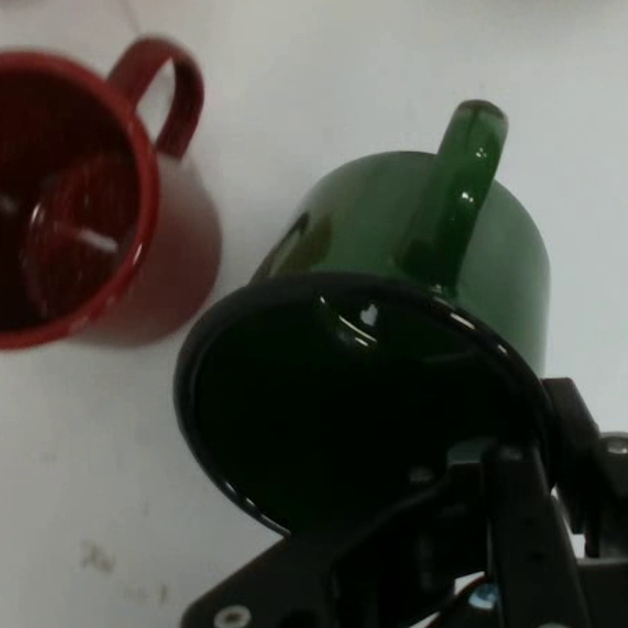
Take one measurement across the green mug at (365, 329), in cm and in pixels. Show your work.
Real span: about 10.1 cm
Opposite edges: (178, 411), (544, 252)
Apparent span = sqrt((544 - 178)^2 + (411 - 252)^2) = 399 px
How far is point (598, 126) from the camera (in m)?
0.34
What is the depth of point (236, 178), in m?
0.34
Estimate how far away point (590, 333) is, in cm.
32.9
